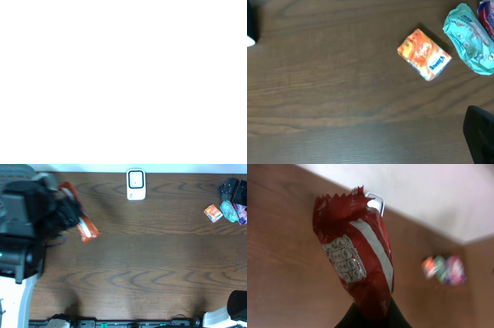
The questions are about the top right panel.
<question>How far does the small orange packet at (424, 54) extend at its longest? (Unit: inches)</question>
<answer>3.0 in</answer>
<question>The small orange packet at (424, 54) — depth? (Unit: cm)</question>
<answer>36.1 cm</answer>
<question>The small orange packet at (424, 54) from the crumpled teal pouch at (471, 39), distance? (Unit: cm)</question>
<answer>7.5 cm</answer>
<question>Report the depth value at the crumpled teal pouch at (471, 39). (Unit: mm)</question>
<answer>347 mm</answer>
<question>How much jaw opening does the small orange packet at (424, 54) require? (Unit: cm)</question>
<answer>5.2 cm</answer>
